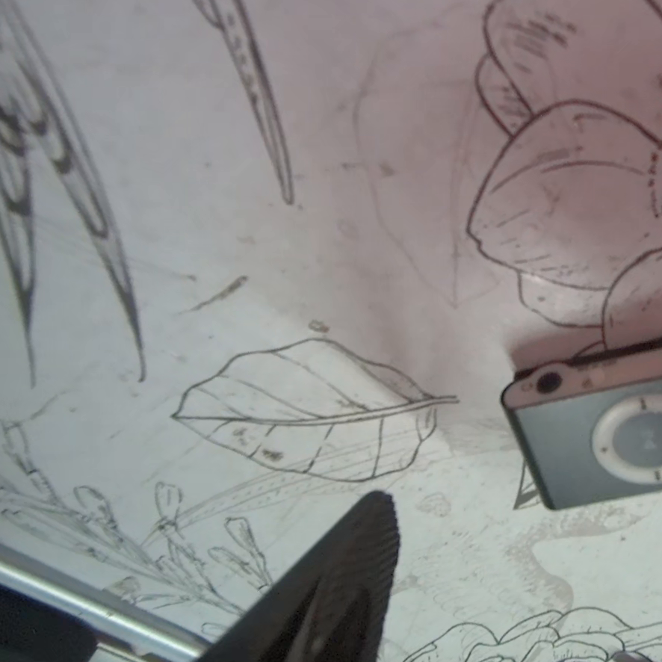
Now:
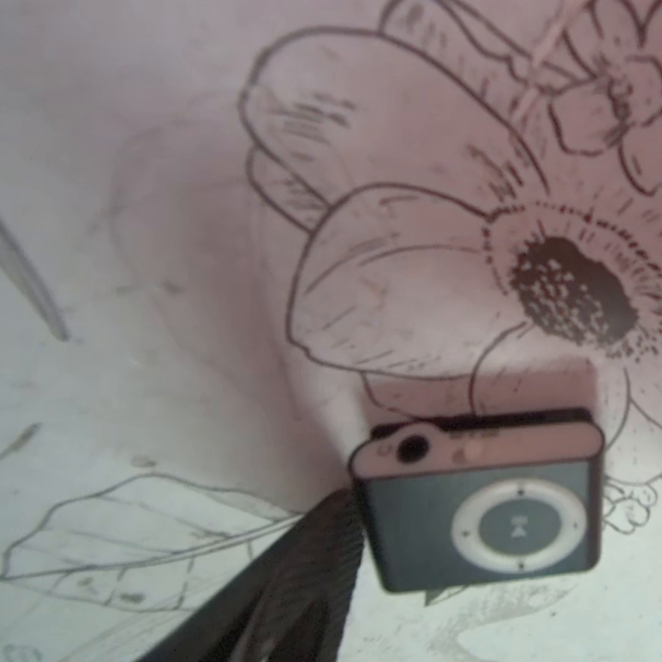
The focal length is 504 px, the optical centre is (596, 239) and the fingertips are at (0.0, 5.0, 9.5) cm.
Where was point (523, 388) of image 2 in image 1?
[650, 308]
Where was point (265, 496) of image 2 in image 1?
[409, 375]
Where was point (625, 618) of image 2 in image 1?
out of view
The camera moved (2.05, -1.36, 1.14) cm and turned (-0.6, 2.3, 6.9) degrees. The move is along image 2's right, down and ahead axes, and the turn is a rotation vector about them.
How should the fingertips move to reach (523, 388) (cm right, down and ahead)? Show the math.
Same point in image 1: (650, 308)
Lens distortion: small
With the camera's turn undone = (650, 308) rotated by (0.6, -2.3, -6.9) degrees = (637, 297)
Disparity in x = 637 - 523 = 114 px
Pixels from centre = 637 - 596 = 41 px
Depth = (focal length × move right - pixels from centre × move ahead) / disparity = (504 × 2.05 - 41 × 1.14) / 114 = (1033.2 - 46.74) / 114 = 986.46 / 114 = 8.7 cm
Right of the camera ≈ -1.2 cm
Down from the camera ≈ 2.4 cm
From the fingertips = (right, down, depth) - fingertips = (-1.2, 2.4, 8.7) - (0.0, 5.0, 9.5) = (-1.2, -2.6, -0.8) cm
Between the fingers? no
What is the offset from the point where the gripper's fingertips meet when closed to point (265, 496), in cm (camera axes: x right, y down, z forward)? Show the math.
Same point in image 1: (409, 375)
Lens distortion: small
With the camera's turn undone = (409, 375) rotated by (0.6, -2.3, -6.9) degrees = (404, 394)
Disparity in x = 404 - 265 = 139 px
Pixels from centre = 404 - 596 = -192 px
Depth = (focal length × move right - pixels from centre × move ahead) / disparity = (504 × 2.05 - (-192) × 1.14) / 139 = (1033.2 - (-218.88)) / 139 = 1252.08 / 139 = 9.0 cm
Right of the camera ≈ -5.9 cm
Down from the camera ≈ 4.3 cm
From the fingertips = (right, down, depth) - fingertips = (-5.9, 4.3, 9.0) - (0.0, 5.0, 9.5) = (-5.9, -0.7, -0.5) cm
Between the fingers? no
